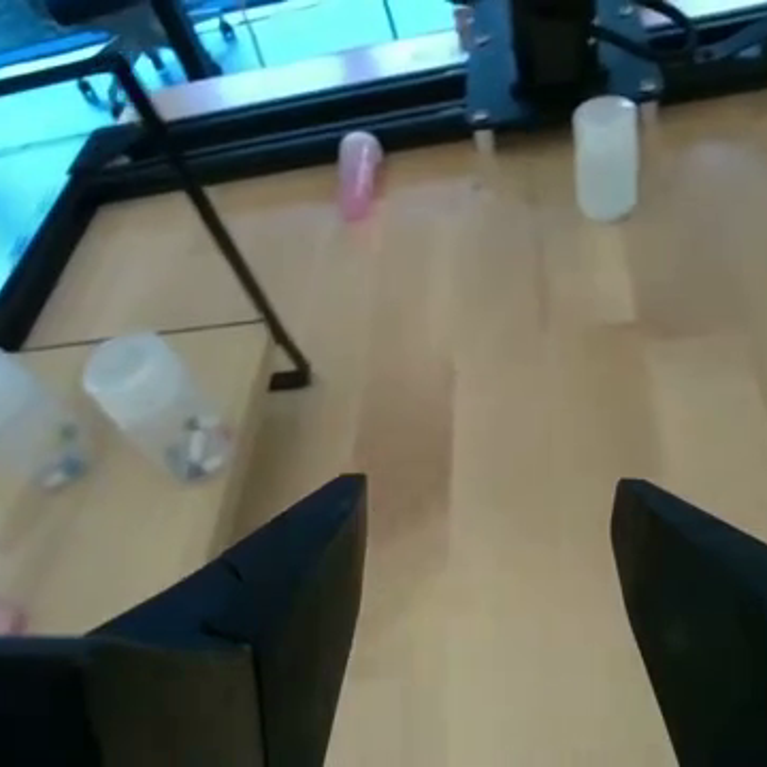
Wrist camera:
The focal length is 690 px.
**Looking at the image, is the pink bottle seen at 361,148 situated on the gripper's left or right?**
left

**In the gripper's frame of reference, is the pink bottle seen at 361,148 up or down from the jaws' axis, and how much?**
5.0cm up

